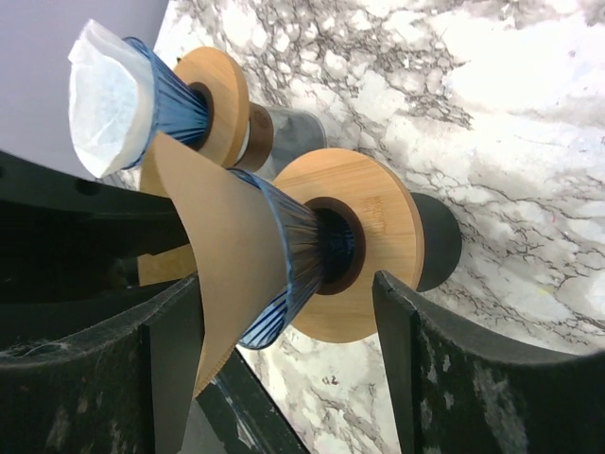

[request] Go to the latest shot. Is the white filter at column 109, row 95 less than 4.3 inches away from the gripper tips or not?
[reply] No
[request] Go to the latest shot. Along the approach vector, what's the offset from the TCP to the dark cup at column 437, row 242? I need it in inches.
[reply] 3.9 inches
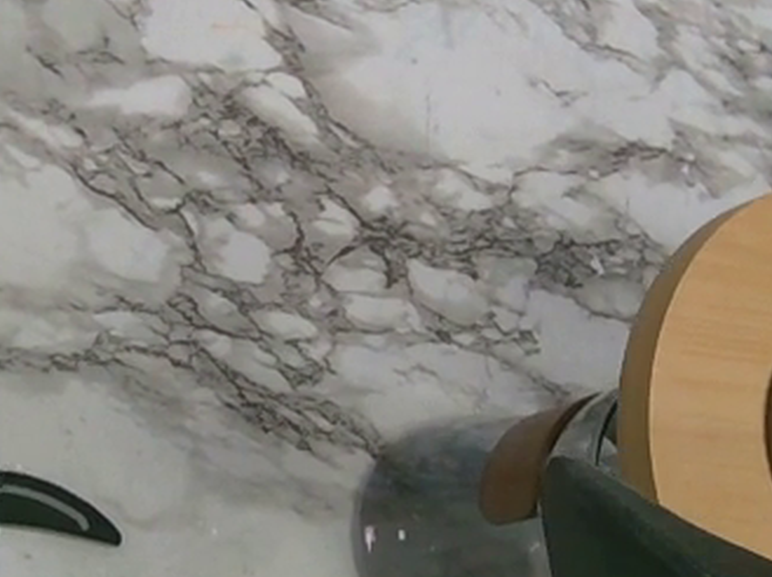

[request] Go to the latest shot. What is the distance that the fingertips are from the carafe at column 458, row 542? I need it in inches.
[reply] 9.0 inches
